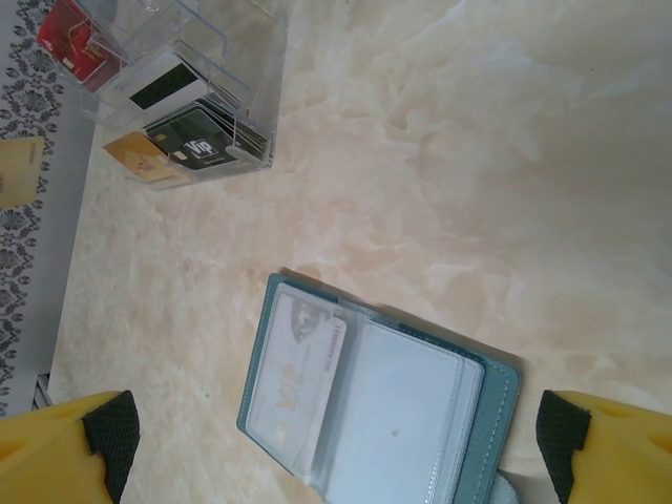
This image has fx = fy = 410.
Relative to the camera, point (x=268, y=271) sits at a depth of 27.4 cm.
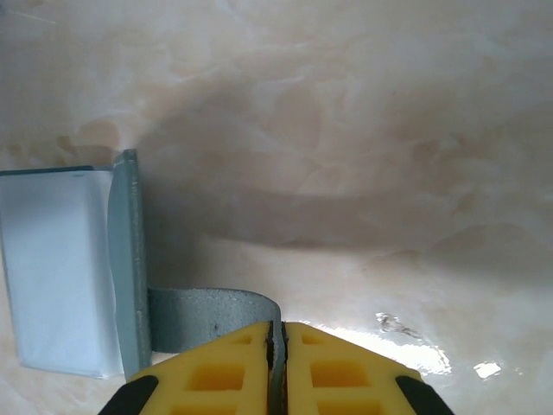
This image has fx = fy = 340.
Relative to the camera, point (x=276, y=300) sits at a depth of 14.6 cm.
